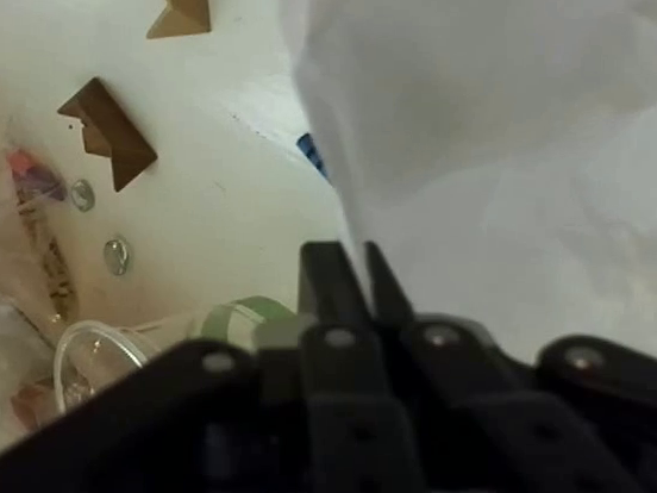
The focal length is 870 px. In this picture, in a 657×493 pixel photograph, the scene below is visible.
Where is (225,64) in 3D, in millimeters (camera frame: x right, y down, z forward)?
(-47, -83, 391)

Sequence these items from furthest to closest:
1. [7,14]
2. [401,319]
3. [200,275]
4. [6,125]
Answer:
1. [6,125]
2. [7,14]
3. [200,275]
4. [401,319]

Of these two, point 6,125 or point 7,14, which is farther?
point 6,125

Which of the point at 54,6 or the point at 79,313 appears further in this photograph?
the point at 79,313

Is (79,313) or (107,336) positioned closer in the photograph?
(107,336)

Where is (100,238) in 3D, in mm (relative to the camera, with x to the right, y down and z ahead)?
(-139, -4, 522)

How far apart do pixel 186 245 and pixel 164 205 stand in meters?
0.025

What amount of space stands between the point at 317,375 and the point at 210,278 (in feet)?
1.122

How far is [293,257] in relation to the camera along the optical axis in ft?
1.325

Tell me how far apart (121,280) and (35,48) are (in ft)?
0.501

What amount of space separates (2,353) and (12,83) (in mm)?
183

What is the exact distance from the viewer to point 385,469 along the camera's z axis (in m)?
0.095

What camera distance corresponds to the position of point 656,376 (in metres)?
0.126

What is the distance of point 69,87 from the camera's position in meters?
0.495

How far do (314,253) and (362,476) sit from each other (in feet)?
0.243

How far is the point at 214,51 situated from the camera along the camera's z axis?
1.291 feet

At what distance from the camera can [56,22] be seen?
48.3 cm

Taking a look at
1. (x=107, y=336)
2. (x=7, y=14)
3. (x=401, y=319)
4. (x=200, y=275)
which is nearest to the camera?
(x=401, y=319)

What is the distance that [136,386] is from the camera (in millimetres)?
114

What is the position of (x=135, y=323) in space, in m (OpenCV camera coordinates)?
(-0.119, 0.047, 0.528)

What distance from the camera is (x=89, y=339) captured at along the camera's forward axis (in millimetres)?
323

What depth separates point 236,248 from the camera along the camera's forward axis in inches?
17.03
